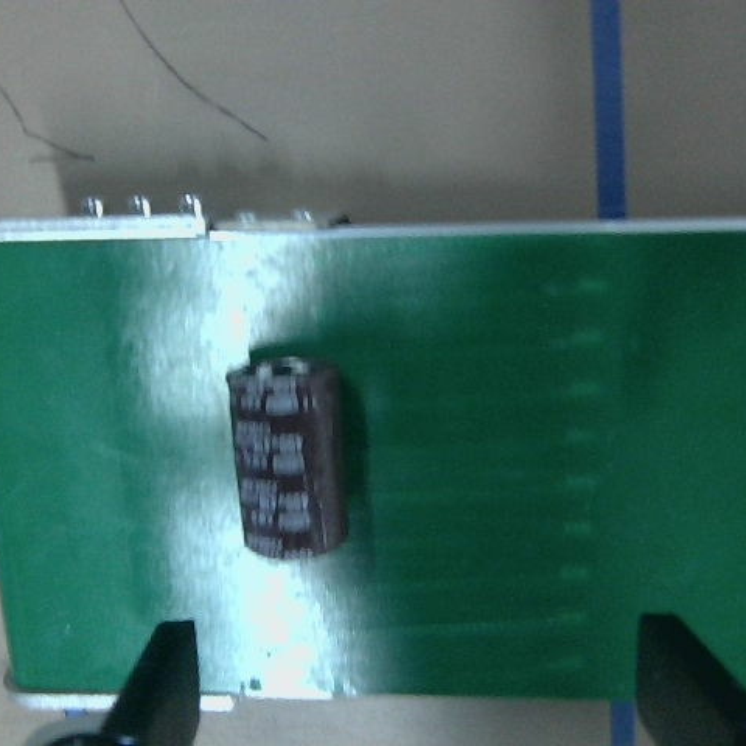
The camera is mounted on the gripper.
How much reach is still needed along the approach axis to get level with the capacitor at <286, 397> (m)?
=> 0.045 metres more.
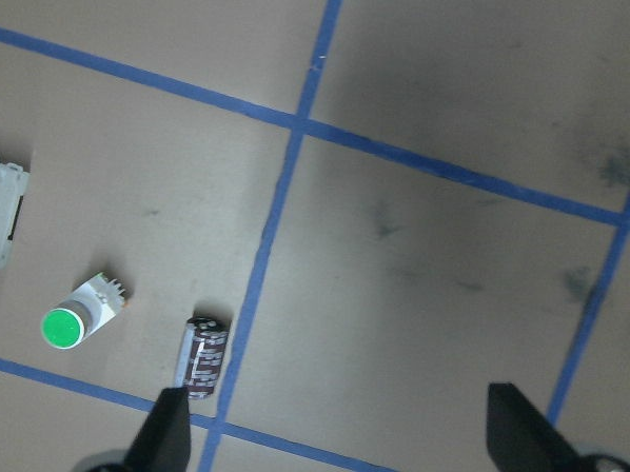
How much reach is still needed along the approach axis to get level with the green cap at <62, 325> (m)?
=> 0.164 metres more.
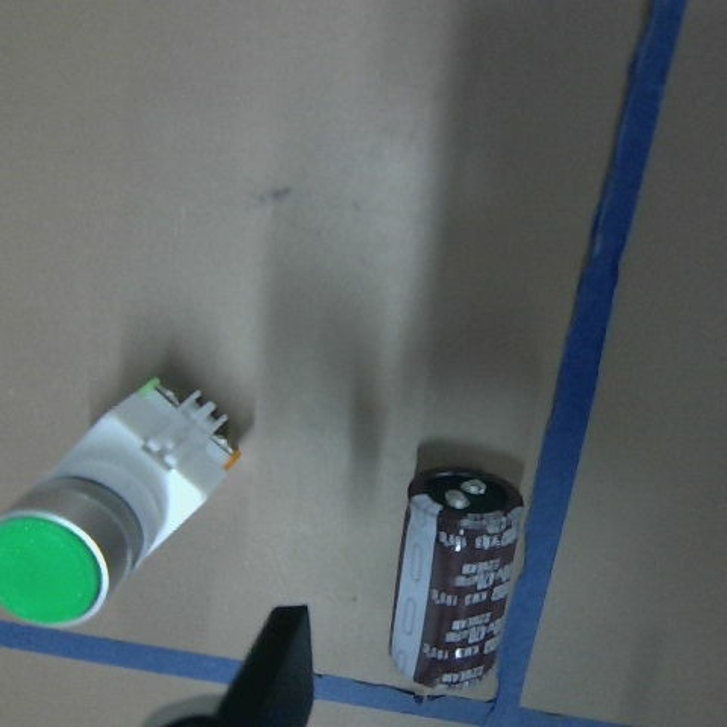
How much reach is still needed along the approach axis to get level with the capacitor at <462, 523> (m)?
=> 0.012 metres more.
